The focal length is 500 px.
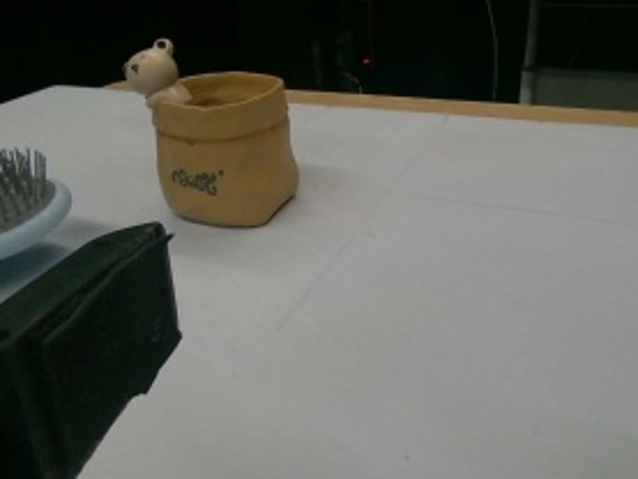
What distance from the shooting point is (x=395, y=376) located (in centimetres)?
19.8

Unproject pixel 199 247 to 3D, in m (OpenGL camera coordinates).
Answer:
(-0.068, -0.005, -0.299)

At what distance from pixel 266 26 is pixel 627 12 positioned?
1078mm

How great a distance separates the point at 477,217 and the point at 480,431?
0.483 ft

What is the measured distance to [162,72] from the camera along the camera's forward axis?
0.916 feet

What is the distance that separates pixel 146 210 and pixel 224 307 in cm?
13.0

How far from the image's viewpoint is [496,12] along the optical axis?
149.1 cm

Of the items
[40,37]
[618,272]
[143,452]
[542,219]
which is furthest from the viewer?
[40,37]

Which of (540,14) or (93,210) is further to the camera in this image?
(540,14)

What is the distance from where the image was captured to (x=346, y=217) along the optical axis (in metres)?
0.307

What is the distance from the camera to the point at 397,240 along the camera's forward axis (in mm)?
279

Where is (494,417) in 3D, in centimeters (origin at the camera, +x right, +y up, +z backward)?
(6.3, -6.4, -17.5)

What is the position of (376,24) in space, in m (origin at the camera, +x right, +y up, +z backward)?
(0.225, 0.836, -1.904)

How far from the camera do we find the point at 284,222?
311mm

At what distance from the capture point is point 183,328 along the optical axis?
24.0 centimetres

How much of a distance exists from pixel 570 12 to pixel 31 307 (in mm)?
1725

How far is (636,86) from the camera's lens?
4.710 feet

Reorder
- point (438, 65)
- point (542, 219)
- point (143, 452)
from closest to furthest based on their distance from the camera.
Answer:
point (143, 452) < point (542, 219) < point (438, 65)

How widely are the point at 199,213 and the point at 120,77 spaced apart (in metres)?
1.440

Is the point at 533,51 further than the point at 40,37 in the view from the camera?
Yes

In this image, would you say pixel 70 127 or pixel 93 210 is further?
pixel 70 127

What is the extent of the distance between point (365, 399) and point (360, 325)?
4.1 cm

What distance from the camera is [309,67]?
5.431ft
